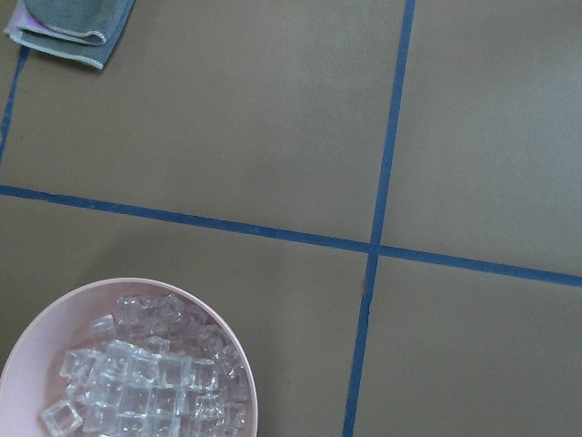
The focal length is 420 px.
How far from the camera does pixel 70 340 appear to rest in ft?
1.227

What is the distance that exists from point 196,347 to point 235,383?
4.8 centimetres

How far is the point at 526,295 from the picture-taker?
40.8 cm

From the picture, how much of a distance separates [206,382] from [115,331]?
95mm

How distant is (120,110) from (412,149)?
30.8 cm

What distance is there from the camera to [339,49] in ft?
1.460

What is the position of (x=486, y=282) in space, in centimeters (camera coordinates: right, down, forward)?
(18.9, 6.4, 41.0)

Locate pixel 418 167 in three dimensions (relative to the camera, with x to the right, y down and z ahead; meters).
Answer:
(0.128, -0.051, 0.427)

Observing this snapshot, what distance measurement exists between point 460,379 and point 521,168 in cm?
21.6

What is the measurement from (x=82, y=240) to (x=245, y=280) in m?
0.174

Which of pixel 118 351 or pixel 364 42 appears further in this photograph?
pixel 364 42

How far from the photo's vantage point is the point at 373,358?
1.332 feet

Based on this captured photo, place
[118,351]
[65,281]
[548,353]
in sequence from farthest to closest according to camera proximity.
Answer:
[65,281] → [548,353] → [118,351]

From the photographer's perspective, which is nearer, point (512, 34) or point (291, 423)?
point (291, 423)

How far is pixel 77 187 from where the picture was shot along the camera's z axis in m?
0.438

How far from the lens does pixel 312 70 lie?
0.443 m

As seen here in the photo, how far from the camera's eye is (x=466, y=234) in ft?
1.367

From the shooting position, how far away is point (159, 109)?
1.458 feet

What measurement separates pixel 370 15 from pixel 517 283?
314mm

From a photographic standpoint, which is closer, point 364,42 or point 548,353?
point 548,353

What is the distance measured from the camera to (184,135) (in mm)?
440

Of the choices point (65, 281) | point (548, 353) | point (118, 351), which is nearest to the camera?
point (118, 351)

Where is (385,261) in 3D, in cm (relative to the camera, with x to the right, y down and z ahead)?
(9.2, 4.4, 41.7)
